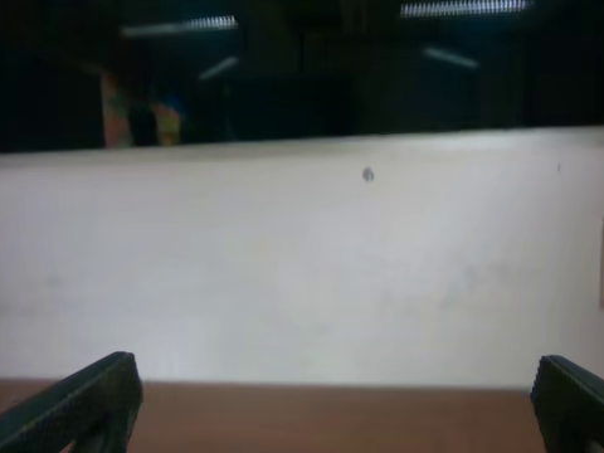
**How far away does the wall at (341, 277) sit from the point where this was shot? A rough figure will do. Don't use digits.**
sixty-four centimetres

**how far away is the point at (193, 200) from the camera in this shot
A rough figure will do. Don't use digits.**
sixty-seven centimetres

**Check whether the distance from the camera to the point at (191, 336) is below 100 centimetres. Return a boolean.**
true

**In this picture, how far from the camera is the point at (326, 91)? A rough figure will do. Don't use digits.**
sixty-six centimetres

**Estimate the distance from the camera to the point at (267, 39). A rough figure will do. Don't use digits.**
sixty-seven centimetres

